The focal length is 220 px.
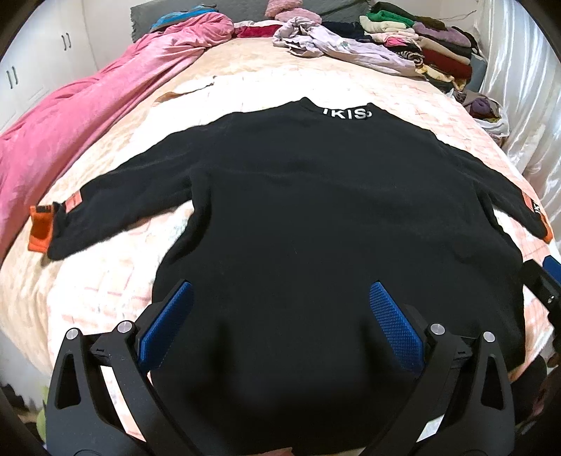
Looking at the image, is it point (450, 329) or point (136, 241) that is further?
point (136, 241)

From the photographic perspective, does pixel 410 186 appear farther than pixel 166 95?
No

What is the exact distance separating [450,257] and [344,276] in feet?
0.40

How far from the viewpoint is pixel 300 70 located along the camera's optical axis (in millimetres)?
493

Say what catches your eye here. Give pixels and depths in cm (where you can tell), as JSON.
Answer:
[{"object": "black long-sleeved sweater", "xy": [316, 196], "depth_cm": 21.7}, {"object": "crumpled lilac garment", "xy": [332, 42], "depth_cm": 64.1}, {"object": "pink blanket", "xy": [88, 115]}]

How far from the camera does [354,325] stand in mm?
143

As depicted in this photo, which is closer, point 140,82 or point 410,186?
point 410,186

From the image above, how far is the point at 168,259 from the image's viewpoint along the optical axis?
0.16 m

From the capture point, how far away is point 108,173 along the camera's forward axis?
9.82 inches

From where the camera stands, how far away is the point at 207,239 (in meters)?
0.18

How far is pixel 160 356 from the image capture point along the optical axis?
0.07 m

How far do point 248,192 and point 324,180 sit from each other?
8.3cm

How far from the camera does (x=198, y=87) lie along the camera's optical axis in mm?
442

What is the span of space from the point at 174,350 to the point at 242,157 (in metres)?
0.21

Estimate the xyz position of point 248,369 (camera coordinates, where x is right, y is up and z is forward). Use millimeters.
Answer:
(-23, -104, 126)

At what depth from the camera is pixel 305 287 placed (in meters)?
0.16

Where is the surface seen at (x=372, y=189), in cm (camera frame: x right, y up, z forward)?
(10.3, 3.8, 22.4)

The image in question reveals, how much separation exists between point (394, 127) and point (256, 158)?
244mm
